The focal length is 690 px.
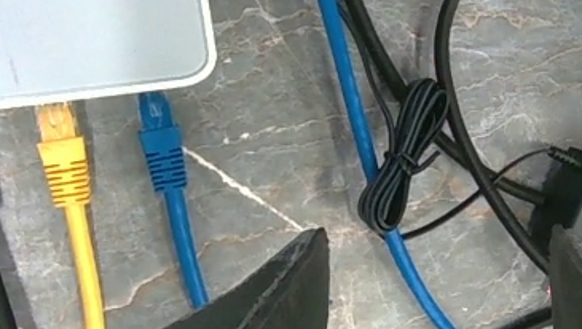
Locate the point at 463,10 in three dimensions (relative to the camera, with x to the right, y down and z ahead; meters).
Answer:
(0.073, -0.066, 0.285)

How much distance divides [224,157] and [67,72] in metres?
0.062

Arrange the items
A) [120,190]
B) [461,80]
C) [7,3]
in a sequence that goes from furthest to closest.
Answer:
[461,80] > [120,190] > [7,3]

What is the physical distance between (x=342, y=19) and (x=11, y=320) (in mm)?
150

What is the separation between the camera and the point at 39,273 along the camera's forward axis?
0.258 m

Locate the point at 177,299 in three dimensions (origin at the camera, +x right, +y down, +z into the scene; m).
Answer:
(-0.040, 0.049, 0.270)

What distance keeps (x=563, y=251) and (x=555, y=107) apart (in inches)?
7.66

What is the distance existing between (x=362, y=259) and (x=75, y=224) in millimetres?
107

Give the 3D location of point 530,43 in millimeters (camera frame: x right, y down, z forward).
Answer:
(106, -54, 294)

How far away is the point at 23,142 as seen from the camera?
253 millimetres

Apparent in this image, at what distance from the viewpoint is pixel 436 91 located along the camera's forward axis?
0.261 m

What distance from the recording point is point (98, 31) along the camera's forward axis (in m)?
0.233

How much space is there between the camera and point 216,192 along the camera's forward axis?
0.269 m

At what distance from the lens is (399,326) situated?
11.51 inches

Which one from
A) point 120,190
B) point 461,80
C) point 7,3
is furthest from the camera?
point 461,80

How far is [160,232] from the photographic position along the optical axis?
0.873 ft

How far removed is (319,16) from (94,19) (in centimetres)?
8.1

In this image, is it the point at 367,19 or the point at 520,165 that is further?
the point at 520,165

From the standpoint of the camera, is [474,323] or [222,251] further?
[474,323]

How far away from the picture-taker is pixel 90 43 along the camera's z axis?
0.233m

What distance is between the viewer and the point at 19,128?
0.252 metres

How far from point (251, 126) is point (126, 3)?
2.46 inches
